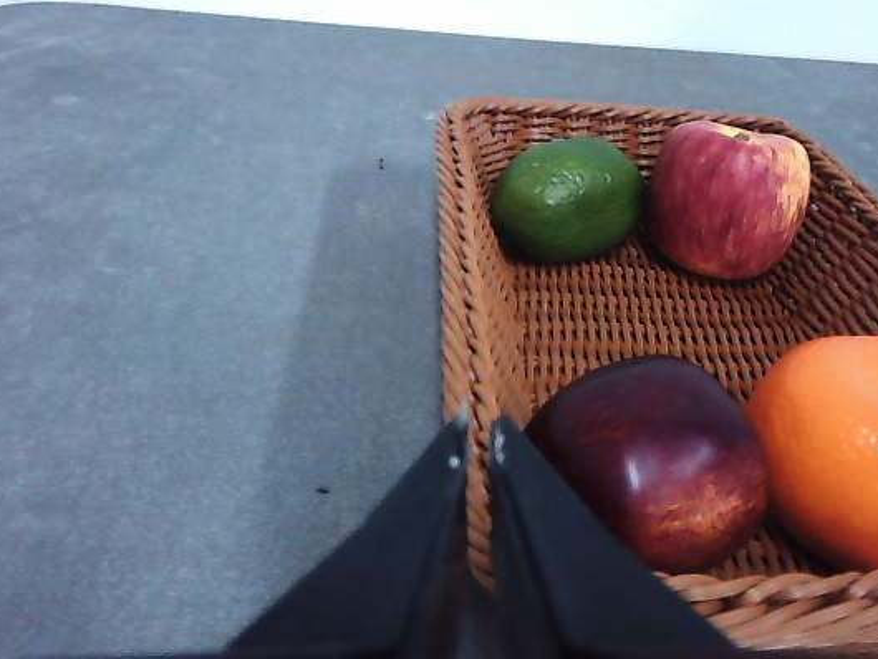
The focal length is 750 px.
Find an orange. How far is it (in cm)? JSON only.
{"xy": [875, 426], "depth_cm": 21.0}
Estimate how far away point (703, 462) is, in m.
0.194
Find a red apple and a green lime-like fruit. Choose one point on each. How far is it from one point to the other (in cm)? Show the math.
Red apple: pixel (728, 186), depth ≈ 32.9 cm
Green lime-like fruit: pixel (567, 199), depth ≈ 33.5 cm
Difference in the image plane ≈ 7.0 cm
Depth difference = 33.5 − 32.9 = 0.6 cm
Total distance = √(difference in the image plane² + depth difference²) = √(7.0² + 0.6²) = 7.0 cm
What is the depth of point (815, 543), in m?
0.219
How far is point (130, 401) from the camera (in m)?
0.283
